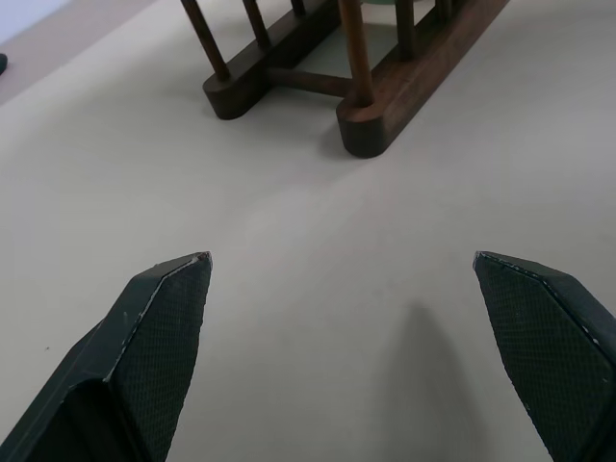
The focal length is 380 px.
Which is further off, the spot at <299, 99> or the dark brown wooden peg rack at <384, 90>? the spot at <299, 99>
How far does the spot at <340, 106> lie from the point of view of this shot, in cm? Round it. ~16 centimeters
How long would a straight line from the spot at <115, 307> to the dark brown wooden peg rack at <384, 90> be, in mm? ~136 millimeters
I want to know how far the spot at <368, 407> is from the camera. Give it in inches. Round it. ~4 inches
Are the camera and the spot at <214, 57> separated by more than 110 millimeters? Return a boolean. true
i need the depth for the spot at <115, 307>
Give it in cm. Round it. ~7 centimeters
